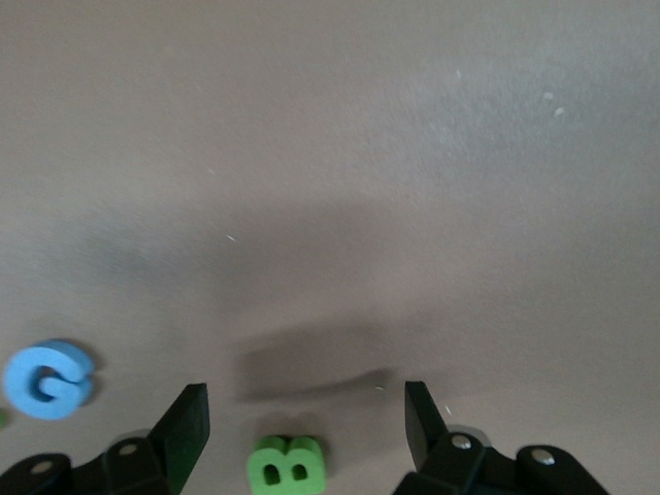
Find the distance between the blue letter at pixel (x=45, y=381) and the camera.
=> 15.9 cm.
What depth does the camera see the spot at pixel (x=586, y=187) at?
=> 15.6 cm.
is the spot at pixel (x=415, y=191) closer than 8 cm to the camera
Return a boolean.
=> False
